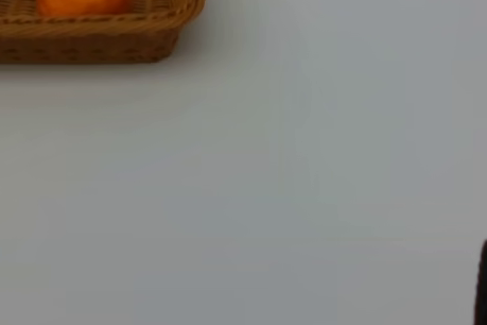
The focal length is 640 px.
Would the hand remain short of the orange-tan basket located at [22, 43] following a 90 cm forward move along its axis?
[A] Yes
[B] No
B
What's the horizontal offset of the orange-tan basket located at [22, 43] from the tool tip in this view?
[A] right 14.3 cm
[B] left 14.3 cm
B
